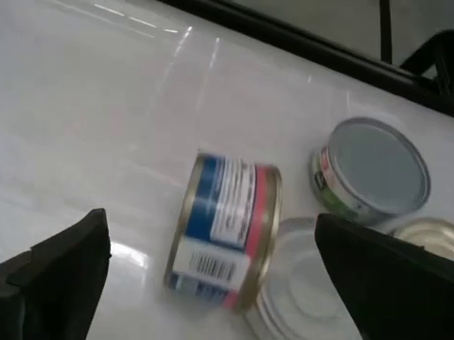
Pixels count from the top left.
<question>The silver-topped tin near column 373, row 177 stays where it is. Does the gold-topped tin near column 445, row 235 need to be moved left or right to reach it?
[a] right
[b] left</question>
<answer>b</answer>
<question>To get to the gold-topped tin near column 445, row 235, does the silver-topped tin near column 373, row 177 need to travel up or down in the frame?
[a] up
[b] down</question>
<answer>b</answer>
